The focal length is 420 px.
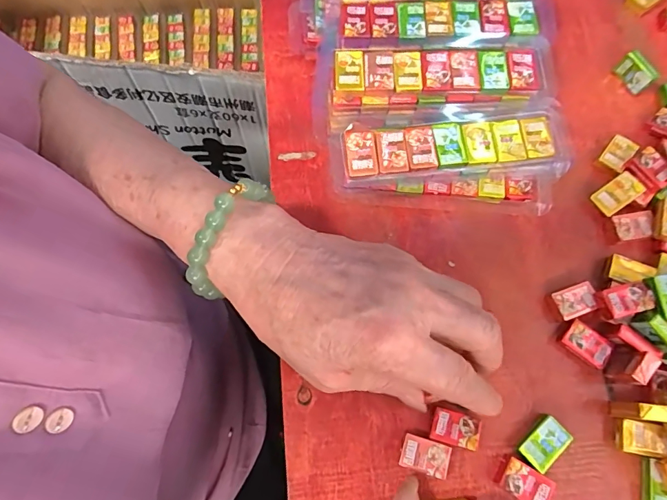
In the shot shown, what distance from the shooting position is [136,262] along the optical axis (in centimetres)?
24.8

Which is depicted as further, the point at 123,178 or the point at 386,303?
the point at 123,178

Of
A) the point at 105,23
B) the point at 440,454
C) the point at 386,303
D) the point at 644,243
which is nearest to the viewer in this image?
the point at 386,303

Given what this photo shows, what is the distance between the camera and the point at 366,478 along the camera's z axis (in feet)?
0.72

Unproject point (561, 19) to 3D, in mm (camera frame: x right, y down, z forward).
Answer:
(171, -173, 312)

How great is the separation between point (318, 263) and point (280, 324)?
33 mm

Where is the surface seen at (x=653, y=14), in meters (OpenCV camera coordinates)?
(0.241, -0.177, 0.313)

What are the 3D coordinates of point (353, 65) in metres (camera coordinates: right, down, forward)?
(0.011, -0.108, 0.243)

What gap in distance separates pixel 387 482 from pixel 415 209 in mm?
156

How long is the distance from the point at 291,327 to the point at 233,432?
0.649 feet

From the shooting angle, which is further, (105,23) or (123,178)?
(105,23)

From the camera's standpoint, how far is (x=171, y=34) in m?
0.69

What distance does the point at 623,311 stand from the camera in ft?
0.76

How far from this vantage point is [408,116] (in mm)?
254

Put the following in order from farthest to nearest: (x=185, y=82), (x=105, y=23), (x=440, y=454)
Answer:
(x=105, y=23)
(x=185, y=82)
(x=440, y=454)

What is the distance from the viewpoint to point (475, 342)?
0.633 ft

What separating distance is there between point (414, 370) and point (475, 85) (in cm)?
16.8

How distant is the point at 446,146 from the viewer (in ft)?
0.78

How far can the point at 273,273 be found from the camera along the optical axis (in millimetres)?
190

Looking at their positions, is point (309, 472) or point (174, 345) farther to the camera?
point (174, 345)

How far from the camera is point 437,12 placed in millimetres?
256

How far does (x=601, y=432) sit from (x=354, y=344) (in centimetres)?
16.0

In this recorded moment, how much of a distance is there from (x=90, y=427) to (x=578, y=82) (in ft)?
1.24
